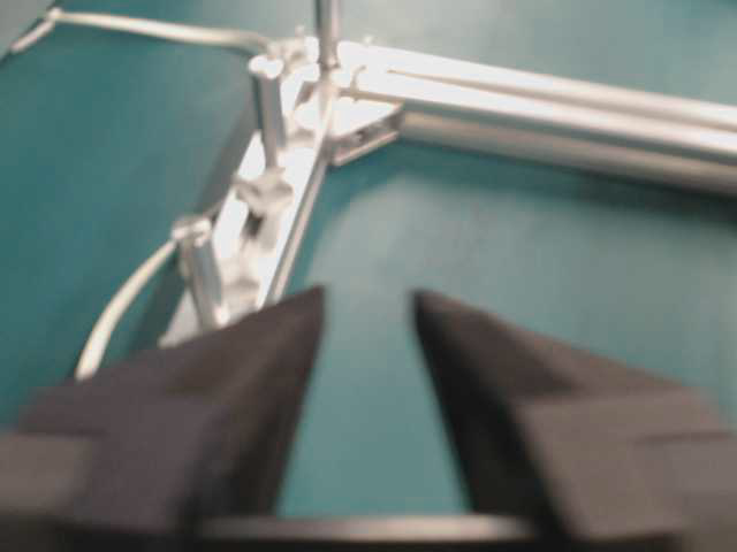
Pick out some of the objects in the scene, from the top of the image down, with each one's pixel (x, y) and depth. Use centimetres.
- metal rod: [329, 25]; 33.8 cm
- white cable: [247, 41]; 41.8 cm
- metal rod: [266, 73]; 27.7 cm
- metal rod: [519, 83]; 35.5 cm
- metal rod: [325, 97]; 35.0 cm
- silver aluminum frame: [324, 101]; 34.8 cm
- metal rod: [450, 101]; 35.0 cm
- metal rod: [706, 176]; 35.0 cm
- metal rod: [192, 235]; 23.1 cm
- white cable: [92, 354]; 29.0 cm

